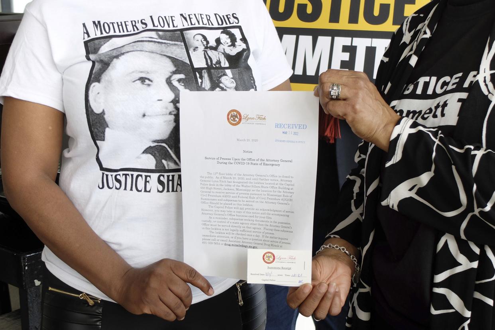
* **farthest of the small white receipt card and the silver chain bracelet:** the silver chain bracelet
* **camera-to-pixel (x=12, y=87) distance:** 39.1 inches
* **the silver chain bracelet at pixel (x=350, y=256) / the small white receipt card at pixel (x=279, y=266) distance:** 7.6 inches
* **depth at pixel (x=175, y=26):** 42.2 inches
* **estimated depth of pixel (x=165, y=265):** 39.9 inches
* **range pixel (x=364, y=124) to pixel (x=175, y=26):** 13.6 inches
